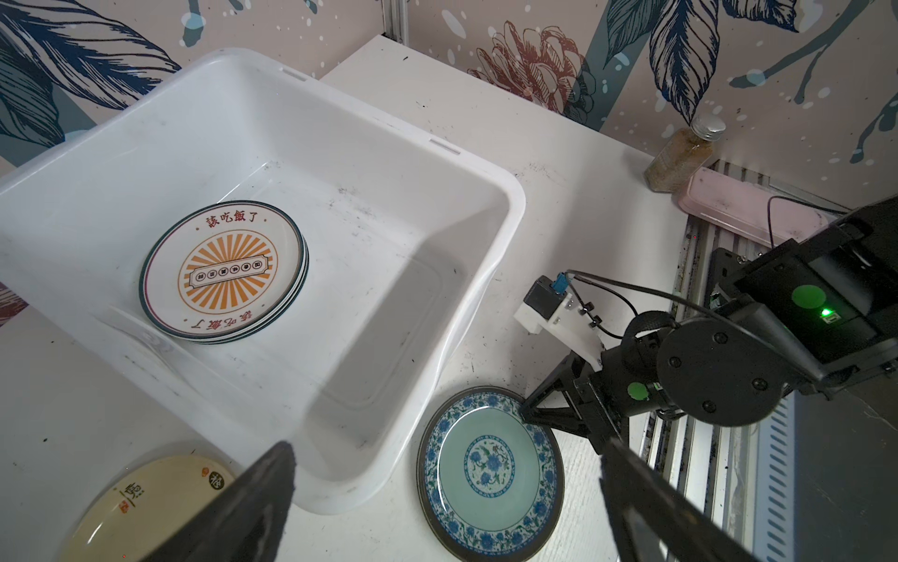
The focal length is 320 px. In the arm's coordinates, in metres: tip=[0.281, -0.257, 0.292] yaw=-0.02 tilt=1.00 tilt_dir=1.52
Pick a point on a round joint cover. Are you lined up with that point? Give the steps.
Round joint cover: pixel (714, 370)
Where the gripper would land if it went straight down: (429, 470)
Gap right in the image: about 0.164 m
Gap up in the image: about 0.044 m
Image right, in the arm's axes = (cos(yaw), sin(yaw)) = (cos(-0.02), sin(-0.02)) = (1.000, -0.020)
Image up, in the arm's axes = (-sin(yaw), cos(yaw)) = (0.020, 1.000)
Move = gap right * image right + gap up * image up = 0.164 * (1.000, -0.020) + 0.044 * (0.020, 1.000) = (0.165, 0.041) m
New position = tip + move = (0.281, -0.257) + (0.165, 0.041) = (0.446, -0.216) m
Length of the move = sqrt(0.165^2 + 0.041^2) = 0.170 m
Lined up (within 0.02 m)? 0.170 >= 0.02, so no
